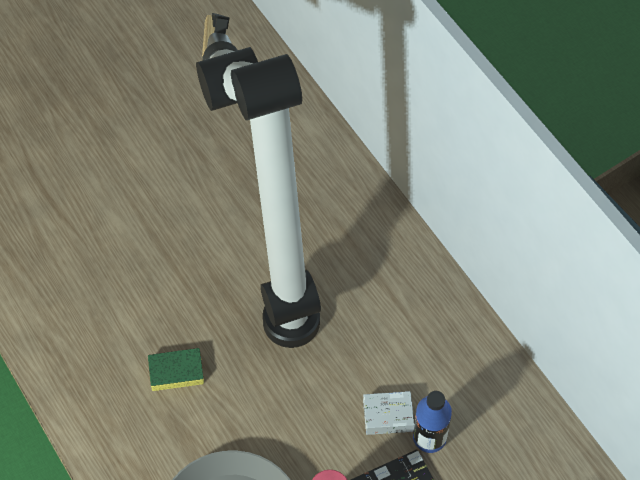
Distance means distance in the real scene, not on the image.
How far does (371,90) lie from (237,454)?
714 mm

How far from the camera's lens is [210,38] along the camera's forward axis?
2.361 meters

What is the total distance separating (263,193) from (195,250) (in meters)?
0.441

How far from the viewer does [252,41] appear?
2.947 meters

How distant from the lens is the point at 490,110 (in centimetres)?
224.1

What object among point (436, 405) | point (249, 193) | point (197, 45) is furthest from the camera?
point (197, 45)

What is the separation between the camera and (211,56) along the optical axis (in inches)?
89.06

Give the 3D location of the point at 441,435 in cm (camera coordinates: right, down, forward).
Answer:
(20.5, 33.0, 242.2)

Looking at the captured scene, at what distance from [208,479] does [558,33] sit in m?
2.129

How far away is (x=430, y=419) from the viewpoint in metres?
2.377

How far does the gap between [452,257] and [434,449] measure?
0.395 meters

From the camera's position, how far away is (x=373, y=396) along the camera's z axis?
250.0 centimetres

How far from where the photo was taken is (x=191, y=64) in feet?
9.567

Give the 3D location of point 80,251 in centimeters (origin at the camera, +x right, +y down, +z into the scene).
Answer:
(-44.8, 2.2, 268.6)

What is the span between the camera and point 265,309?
8.474 ft

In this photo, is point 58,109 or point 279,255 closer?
point 279,255

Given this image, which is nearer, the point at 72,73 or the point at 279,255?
the point at 279,255
